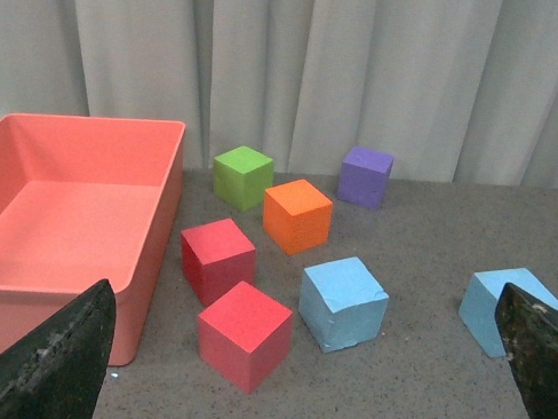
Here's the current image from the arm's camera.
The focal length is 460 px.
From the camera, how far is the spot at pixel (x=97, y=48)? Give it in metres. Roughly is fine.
0.63m from the camera.
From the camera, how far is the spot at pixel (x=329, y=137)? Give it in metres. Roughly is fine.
0.70m from the camera.
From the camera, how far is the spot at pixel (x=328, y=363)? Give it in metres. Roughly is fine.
0.43m from the camera.
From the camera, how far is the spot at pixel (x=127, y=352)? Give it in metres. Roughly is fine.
0.39m from the camera.
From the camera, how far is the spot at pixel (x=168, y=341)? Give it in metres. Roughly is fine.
0.43m from the camera.
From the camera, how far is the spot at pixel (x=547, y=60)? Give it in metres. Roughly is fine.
0.64m from the camera.
